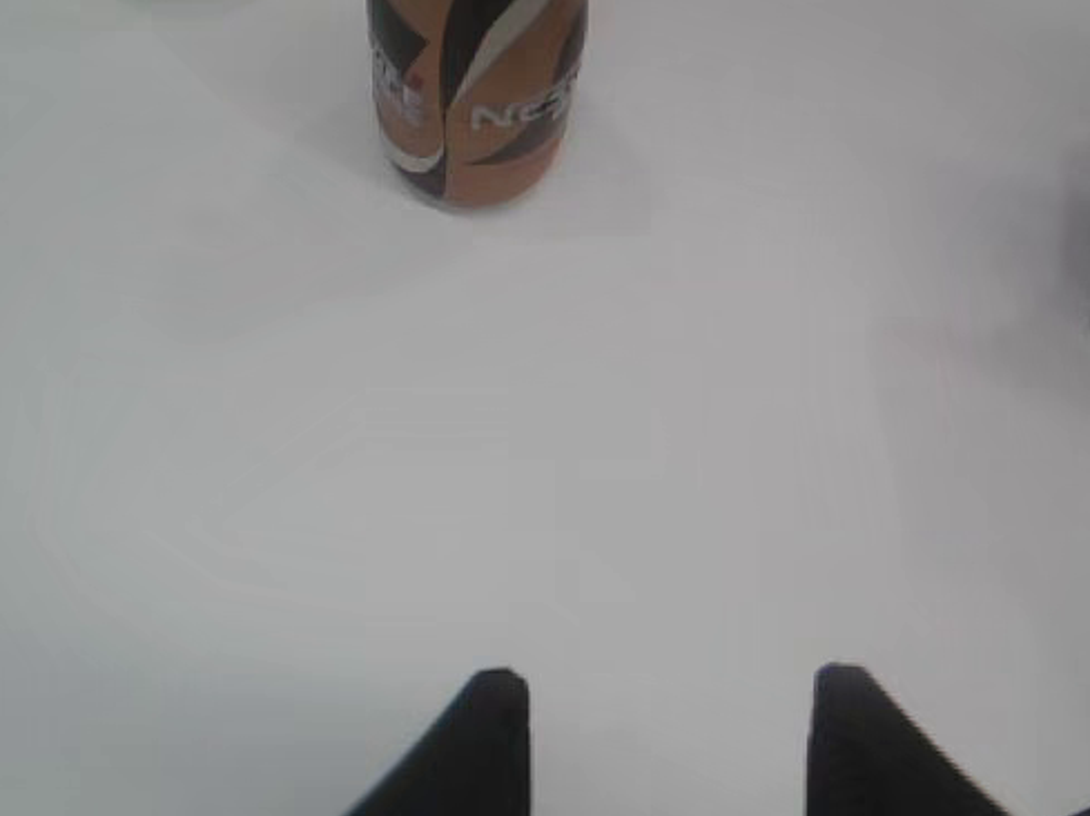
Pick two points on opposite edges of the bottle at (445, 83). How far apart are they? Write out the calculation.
True span ≈ 5.3 cm
Opposite edges: (375, 83), (573, 83)
Apparent span = 573 - 375 = 198 px
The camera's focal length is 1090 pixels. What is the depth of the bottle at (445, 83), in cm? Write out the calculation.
Distance = focal length × true span / apparent span = 1090 × 5.3 / 198 = 29.2 cm
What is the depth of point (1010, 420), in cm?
37.5
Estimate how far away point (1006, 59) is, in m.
0.41
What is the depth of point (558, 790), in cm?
32.0
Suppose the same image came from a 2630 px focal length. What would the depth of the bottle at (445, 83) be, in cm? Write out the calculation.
Distance = focal length × true span / apparent span = 2630 × 5.3 / 198 = 70.4 cm
